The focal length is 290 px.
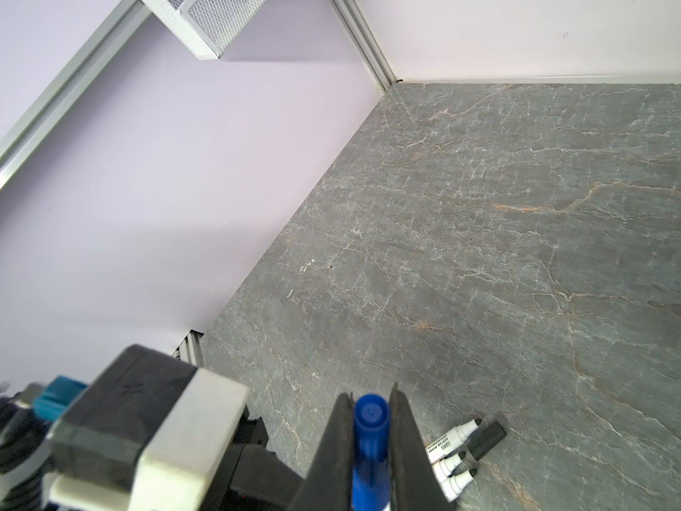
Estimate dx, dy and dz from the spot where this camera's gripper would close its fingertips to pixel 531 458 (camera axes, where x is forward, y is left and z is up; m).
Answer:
(0.131, -0.149, -0.109)

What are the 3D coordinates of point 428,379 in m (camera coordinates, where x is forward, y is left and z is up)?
(0.308, -0.097, -0.126)

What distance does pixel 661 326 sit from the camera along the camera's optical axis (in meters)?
0.205

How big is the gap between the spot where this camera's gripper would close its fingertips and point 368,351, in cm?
28.7

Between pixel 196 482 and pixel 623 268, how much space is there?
1.096 feet

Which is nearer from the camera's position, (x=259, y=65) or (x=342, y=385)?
(x=342, y=385)

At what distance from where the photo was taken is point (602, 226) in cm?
25.9

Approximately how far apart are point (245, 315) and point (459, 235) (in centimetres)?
43.8

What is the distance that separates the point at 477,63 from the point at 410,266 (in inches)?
14.20

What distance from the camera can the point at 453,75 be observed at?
516 mm

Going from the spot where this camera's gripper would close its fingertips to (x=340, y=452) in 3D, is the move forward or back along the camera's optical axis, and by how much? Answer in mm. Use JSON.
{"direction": "back", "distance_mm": 26}

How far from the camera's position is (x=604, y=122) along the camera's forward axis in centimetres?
29.8

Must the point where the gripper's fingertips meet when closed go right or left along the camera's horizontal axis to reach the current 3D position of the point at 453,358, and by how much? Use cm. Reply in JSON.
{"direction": "right", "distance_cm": 11.4}

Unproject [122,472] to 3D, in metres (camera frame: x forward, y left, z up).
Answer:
(0.084, 0.057, -0.054)

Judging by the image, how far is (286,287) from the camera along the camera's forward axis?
552 millimetres

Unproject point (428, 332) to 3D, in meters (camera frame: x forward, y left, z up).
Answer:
(0.331, -0.105, -0.085)

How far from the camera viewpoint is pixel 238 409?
0.104 metres

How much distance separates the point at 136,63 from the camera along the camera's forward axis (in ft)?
1.574

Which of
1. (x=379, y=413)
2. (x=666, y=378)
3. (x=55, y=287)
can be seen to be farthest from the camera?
(x=55, y=287)

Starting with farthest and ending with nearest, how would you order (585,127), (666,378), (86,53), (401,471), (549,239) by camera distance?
(86,53) > (585,127) > (549,239) > (666,378) > (401,471)

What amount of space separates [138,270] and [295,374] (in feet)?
1.255

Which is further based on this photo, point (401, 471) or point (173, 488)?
point (173, 488)

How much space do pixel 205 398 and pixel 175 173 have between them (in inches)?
21.95

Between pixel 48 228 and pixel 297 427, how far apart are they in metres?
0.501

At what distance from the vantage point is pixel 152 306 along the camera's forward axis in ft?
2.077

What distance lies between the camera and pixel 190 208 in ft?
1.939

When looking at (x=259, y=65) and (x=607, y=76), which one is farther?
(x=259, y=65)
